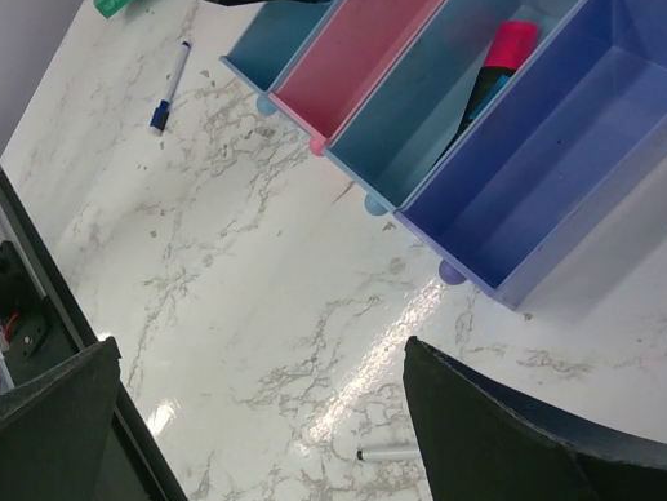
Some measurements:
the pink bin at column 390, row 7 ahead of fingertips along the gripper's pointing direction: 0.328m.
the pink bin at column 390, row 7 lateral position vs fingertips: 0.099m right.
